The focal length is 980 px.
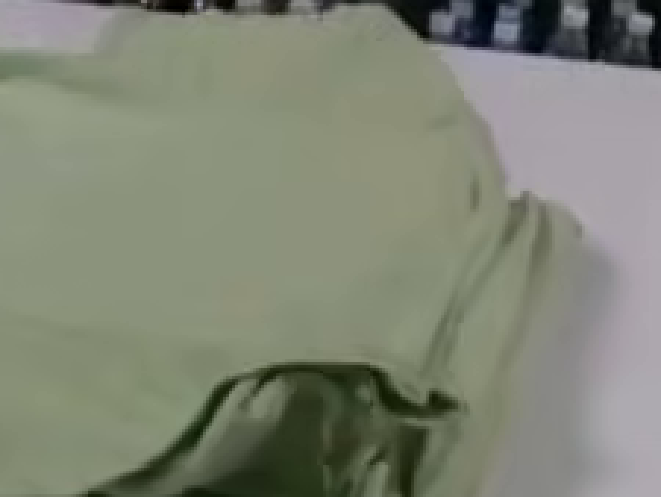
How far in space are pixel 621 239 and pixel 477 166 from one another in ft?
0.21

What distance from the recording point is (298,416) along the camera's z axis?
268mm

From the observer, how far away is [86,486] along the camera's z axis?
0.850ft

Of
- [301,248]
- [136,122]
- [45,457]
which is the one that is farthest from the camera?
[136,122]

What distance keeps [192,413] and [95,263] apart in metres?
0.10

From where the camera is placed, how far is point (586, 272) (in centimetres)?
36.3

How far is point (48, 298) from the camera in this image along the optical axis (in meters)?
0.33

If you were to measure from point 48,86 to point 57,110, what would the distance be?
0.03m

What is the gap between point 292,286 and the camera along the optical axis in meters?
0.33

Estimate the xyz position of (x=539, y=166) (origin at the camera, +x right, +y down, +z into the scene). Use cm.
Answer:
(9.3, -3.6, 43.4)

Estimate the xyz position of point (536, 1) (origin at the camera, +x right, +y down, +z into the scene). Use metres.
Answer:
(0.280, -0.331, 1.350)

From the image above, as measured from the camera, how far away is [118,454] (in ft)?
0.87

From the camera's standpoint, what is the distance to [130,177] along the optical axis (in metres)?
0.40

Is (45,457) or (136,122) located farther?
(136,122)

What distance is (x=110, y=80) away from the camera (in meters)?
0.48

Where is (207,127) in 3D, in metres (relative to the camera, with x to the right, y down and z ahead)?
(-0.053, -0.051, 0.434)

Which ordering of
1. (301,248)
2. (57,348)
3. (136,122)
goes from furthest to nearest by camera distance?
(136,122)
(301,248)
(57,348)

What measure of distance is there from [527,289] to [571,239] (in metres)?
0.05

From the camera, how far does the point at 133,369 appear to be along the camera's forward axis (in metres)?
0.29

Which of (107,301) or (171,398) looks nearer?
(171,398)

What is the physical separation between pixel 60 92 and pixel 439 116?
0.18m

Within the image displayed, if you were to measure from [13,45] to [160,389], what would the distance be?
0.31 metres

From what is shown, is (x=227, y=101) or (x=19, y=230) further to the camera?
(x=227, y=101)
